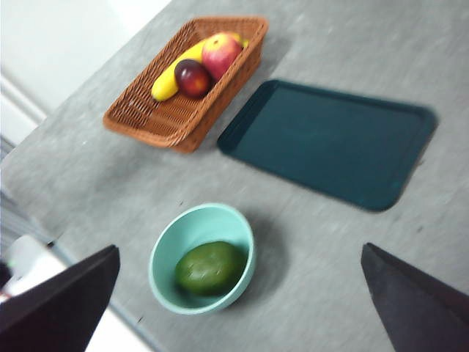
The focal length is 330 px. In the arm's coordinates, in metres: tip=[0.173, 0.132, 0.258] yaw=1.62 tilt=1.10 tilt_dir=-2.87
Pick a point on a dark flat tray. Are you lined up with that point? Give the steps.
Dark flat tray: pixel (330, 140)
Where the gripper would land if lowered straight down: below the picture
Offset right in the picture ≈ 0.034 m
Offset up in the picture ≈ 0.261 m
Picture right, in the arm's axes = (cos(yaw), sin(yaw)) = (cos(1.62), sin(1.62)) = (-0.049, 0.999)
Picture up, in the arm's axes = (-sin(yaw), cos(yaw)) = (-0.999, -0.049)
Move = offset right · picture right + offset up · picture up = 0.034 · (-0.049, 0.999) + 0.261 · (-0.999, -0.049) = (-0.262, 0.021) m
Target = tip + move = (0.173, 0.132) + (-0.262, 0.021) = (-0.089, 0.153) m
Length of the move = √((-0.262)² + 0.021²) = 0.263 m
Lined up (within 0.02 m)? 0.263 ≥ 0.02, so no
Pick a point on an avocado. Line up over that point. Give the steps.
Avocado: pixel (210, 268)
Where the gripper would land if lowered straight down: below the picture
Offset right in the picture ≈ -0.113 m
Offset up in the picture ≈ 0.089 m
Picture right, in the arm's axes = (cos(yaw), sin(yaw)) = (cos(1.62), sin(1.62)) = (-0.049, 0.999)
Picture up, in the arm's axes = (-sin(yaw), cos(yaw)) = (-0.999, -0.049)
Move = offset right · picture right + offset up · picture up = -0.113 · (-0.049, 0.999) + 0.089 · (-0.999, -0.049) = (-0.083, -0.117) m
Target = tip + move = (0.173, 0.132) + (-0.083, -0.117) = (0.090, 0.015) m
Length of the move = √((-0.083)² + (-0.117)²) = 0.143 m
Lined up before moving (within 0.02 m)? 0.143 ≥ 0.02, so no
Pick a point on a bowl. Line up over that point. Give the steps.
Bowl: pixel (192, 228)
Where the gripper would land if lowered straight down: below the picture
Offset right in the picture ≈ -0.146 m
Offset up in the picture ≈ 0.147 m
Picture right, in the arm's axes = (cos(yaw), sin(yaw)) = (cos(1.62), sin(1.62)) = (-0.049, 0.999)
Picture up, in the arm's axes = (-sin(yaw), cos(yaw)) = (-0.999, -0.049)
Move = offset right · picture right + offset up · picture up = -0.146 · (-0.049, 0.999) + 0.147 · (-0.999, -0.049) = (-0.140, -0.153) m
Target = tip + move = (0.173, 0.132) + (-0.140, -0.153) = (0.033, -0.021) m
Length of the move = √((-0.140)² + (-0.153)²) = 0.207 m
Lined up before moving (within 0.02 m)? 0.207 ≥ 0.02, so no
